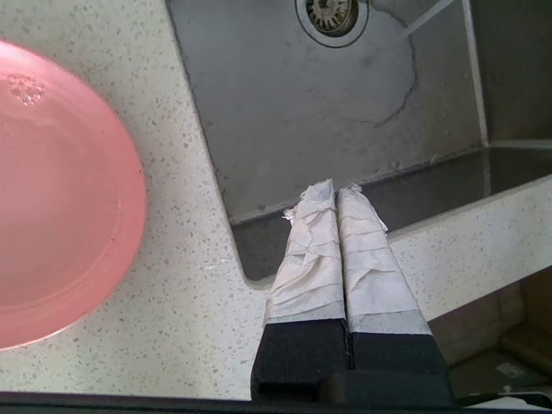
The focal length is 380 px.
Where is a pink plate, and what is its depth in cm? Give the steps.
Pixel: (14, 190)
Edge pixels: (36, 54), (36, 340)
Apparent size = 340 - 54 = 286 px
Real size ≈ 18.4 cm
Depth = focal length * real size / apparent size = 380 * 18.4 / 286 = 24.4 cm
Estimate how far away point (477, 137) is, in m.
0.640
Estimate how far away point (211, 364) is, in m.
0.319
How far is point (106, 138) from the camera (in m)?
0.257
